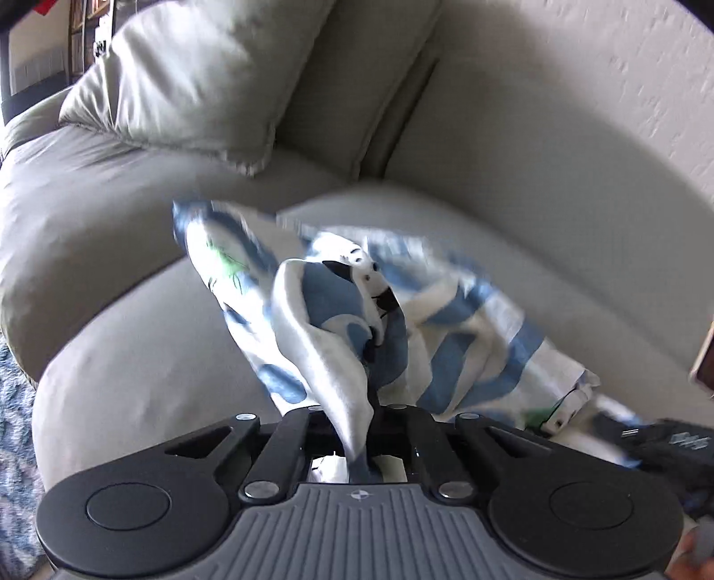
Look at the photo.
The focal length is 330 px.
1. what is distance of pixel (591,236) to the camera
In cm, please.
around 44.9 centimeters
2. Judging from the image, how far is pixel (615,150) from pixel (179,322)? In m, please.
around 0.653 meters
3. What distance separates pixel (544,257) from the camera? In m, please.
around 0.490 meters
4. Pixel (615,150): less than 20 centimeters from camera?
nope
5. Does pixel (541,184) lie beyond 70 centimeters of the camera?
nope
